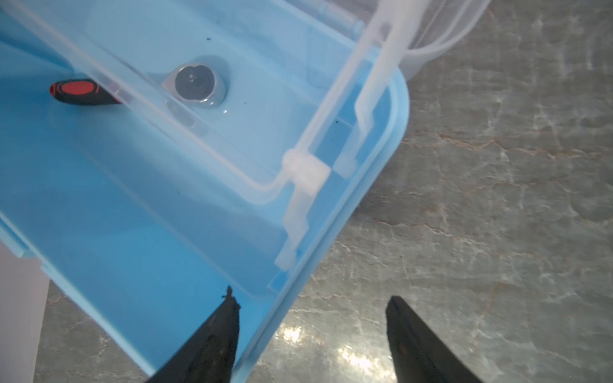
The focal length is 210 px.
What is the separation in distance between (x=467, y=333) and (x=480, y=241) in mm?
55

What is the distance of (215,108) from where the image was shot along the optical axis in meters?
0.145

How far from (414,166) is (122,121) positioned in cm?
22.1

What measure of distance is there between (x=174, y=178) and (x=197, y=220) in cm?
3.5

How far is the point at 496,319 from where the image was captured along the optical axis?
13.2 cm

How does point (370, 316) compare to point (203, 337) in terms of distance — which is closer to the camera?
point (203, 337)

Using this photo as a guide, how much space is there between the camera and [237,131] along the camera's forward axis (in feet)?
0.478

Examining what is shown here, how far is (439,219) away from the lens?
5.41 inches

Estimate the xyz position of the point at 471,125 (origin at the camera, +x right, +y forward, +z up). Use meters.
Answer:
(0.102, 0.134, 0.037)

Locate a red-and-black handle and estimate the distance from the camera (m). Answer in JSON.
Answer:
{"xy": [79, 94], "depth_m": 0.161}

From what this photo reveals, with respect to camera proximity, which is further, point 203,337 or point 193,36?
point 193,36

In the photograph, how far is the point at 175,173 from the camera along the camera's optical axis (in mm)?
162

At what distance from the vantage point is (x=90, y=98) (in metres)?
0.162

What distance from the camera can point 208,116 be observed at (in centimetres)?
14.5

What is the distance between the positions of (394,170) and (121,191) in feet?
0.667

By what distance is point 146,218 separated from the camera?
0.518ft

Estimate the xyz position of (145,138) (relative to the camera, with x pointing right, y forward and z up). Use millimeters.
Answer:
(-126, 166, 37)
